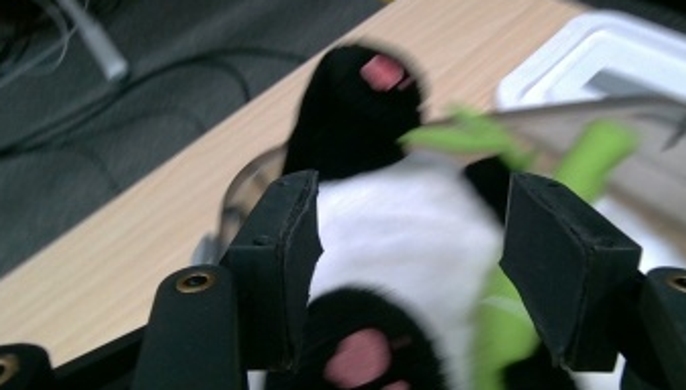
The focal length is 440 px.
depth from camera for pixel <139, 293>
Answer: 352 mm
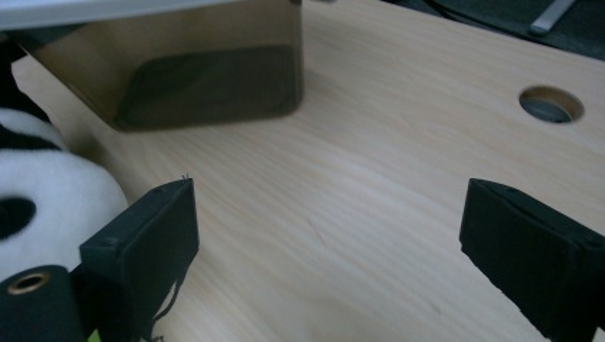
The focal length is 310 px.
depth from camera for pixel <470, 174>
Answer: 238 mm
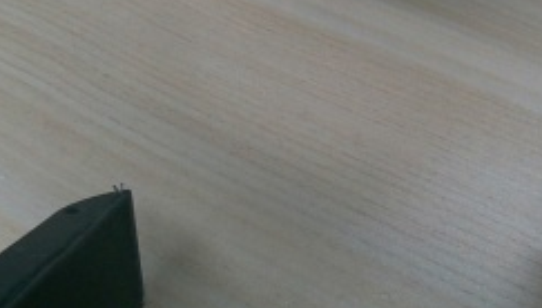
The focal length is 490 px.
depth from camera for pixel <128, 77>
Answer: 129 mm
